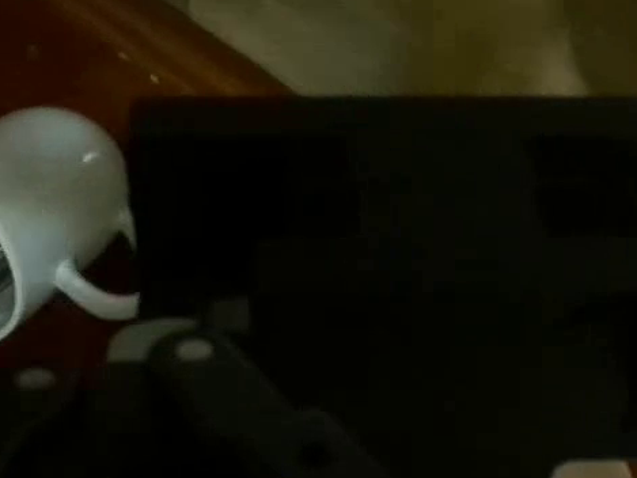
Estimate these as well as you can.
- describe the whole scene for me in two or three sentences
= a dark, dimly lit view shows a white mug lying on its side on a reddish-brown wooden surface. a big black shape fills most of the picture, with dark gripper parts at the lower left. a blurry pale floor is visible past the edge of the wood at the top.
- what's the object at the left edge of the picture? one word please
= mug
- The point at (x=429, y=184) — depth (inches)?
= 6.1
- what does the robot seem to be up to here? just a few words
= possibly handling a tipped-over mug, but it's unclear
